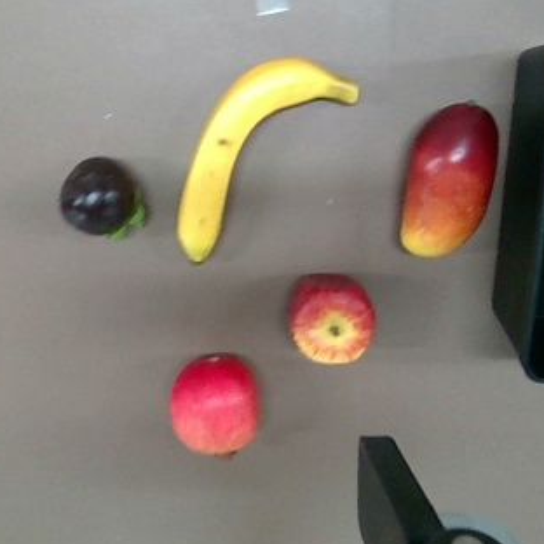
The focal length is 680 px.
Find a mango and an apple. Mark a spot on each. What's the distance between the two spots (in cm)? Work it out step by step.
Mango: at (448, 180), depth ≈ 48.9 cm
Apple: at (332, 319), depth ≈ 50.7 cm
Gap across the image ≈ 13.2 cm
Depth gap = 50.7 − 48.9 = 1.8 cm
Total distance = √(gap across the image² + depth gap²) = √(13.2² + 1.8²) = 13.3 cm
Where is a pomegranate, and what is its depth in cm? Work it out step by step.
Pixel: (217, 403)
Opposite edges: (215, 354), (215, 455)
Apparent span = 455 − 354 = 101 px
Real span ≈ 8.0 cm
Depth = focal length × real span ÷ apparent span = 680 × 8.0 ÷ 101 = 53.9 cm
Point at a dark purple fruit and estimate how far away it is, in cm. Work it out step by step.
Pixel: (100, 197)
Opposite edges: (71, 170), (126, 226)
Apparent span = √((126 − 71)² + (226 − 170)²) = 78 px
Real span ≈ 6.1 cm
Depth = focal length × real span ÷ apparent span = 680 × 6.1 ÷ 78 = 53.2 cm
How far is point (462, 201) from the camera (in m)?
0.492
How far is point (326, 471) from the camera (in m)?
0.608
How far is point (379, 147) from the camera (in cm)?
54.3
